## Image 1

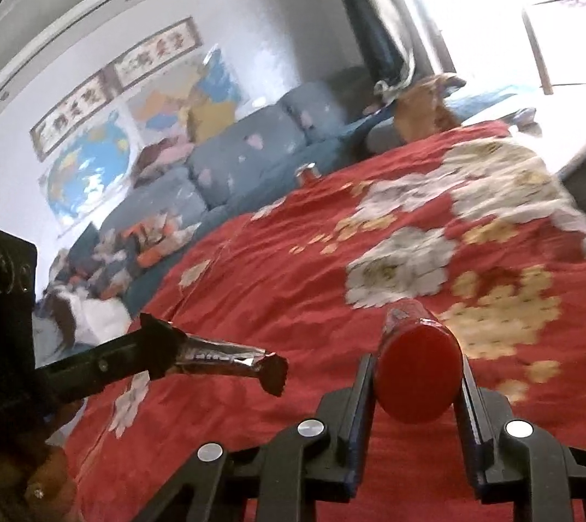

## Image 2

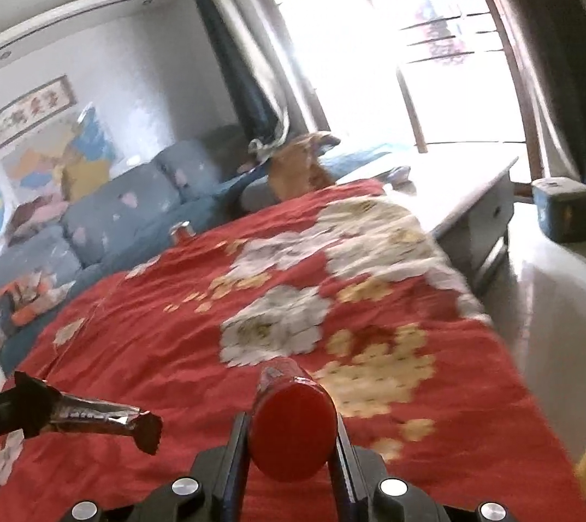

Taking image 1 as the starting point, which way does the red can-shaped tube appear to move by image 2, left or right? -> left
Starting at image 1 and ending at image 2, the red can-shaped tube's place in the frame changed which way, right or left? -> left
